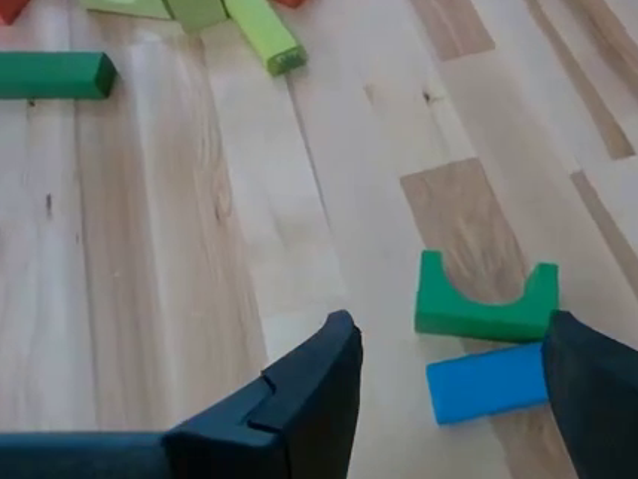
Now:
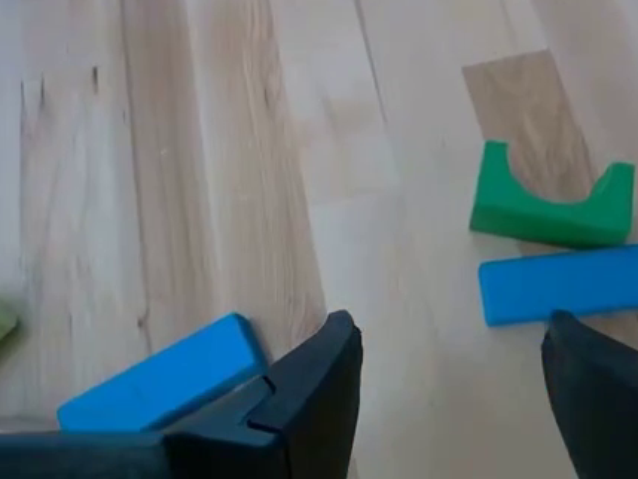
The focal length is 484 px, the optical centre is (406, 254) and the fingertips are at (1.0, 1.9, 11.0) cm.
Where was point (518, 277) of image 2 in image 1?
[465, 375]
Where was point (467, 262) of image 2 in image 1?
[415, 365]
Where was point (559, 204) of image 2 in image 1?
[495, 305]
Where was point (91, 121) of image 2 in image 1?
[44, 247]
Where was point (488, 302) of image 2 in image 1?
[437, 402]
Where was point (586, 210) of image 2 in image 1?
[520, 308]
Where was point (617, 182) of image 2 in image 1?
[544, 281]
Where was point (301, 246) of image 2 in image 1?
[254, 359]
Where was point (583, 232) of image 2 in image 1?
[522, 328]
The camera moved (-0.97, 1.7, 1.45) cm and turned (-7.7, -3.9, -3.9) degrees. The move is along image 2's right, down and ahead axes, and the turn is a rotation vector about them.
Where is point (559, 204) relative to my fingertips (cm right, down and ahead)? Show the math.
Match in image 1: (495, 305)
Lens distortion: small
With the camera's turn undone = (495, 305) rotated by (7.7, 3.9, 3.9) degrees = (527, 247)
Disparity in y = 247 - 204 = 43 px
Pixels from centre = 247 - 254 = -7 px
Depth = (focal length · move down - pixels from centre · move ahead) / disparity = (484 · 1.7 - (-7) · 1.45) / 43 = (822.8 - (-10.15)) / 43 = 832.95 / 43 = 19.4 cm
Right of the camera = (x - centre x) · depth / focal length = (559 - 406) · 19.4 / 484 = 6.1 cm
Down from the camera = (y - centre y) · depth / focal length = (204 - 254) · 19.4 / 484 = -2.0 cm
From the fingertips = (right, down, depth) - fingertips = (6.1, -2.0, 19.4) - (1.0, 1.9, 11.0) = (5.1, -3.9, 8.4) cm
Would closing now pinch that exact spot? no
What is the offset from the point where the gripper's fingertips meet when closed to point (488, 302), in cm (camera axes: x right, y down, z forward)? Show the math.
Match in image 1: (437, 402)
Lens distortion: small
With the camera's turn undone = (437, 402) rotated by (7.7, 3.9, 3.9) degrees = (461, 337)
Disparity in y = 337 - 302 = 35 px
Pixels from centre = 337 - 254 = 83 px
Depth = (focal length · move down - pixels from centre · move ahead) / disparity = (484 · 1.7 - 83 · 1.45) / 35 = (822.8 - 120.35) / 35 = 702.45 / 35 = 20.1 cm
Right of the camera = (x - centre x) · depth / focal length = (488 - 406) · 20.1 / 484 = 3.4 cm
Down from the camera = (y - centre y) · depth / focal length = (302 - 254) · 20.1 / 484 = 2.0 cm
From the fingertips = (right, down, depth) - fingertips = (3.4, 2.0, 20.1) - (1.0, 1.9, 11.0) = (2.4, 0.1, 9.1) cm
Would closing now pinch that exact spot? no
